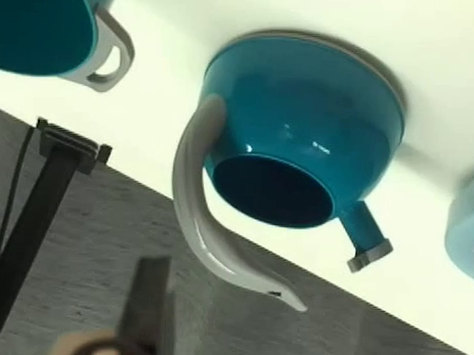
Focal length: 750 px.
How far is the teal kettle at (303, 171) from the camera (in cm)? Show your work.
Actual size ≈ 11.7 cm
Opposite edges: (175, 158), (379, 179)
Apparent size = √((379 − 175)² + (179 − 158)²) = 205 px
Distance = focal length × actual size / apparent size = 750 × 11.7 / 205 = 42.8 cm
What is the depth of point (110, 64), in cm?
44.0
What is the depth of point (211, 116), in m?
0.412
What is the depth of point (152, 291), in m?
0.138
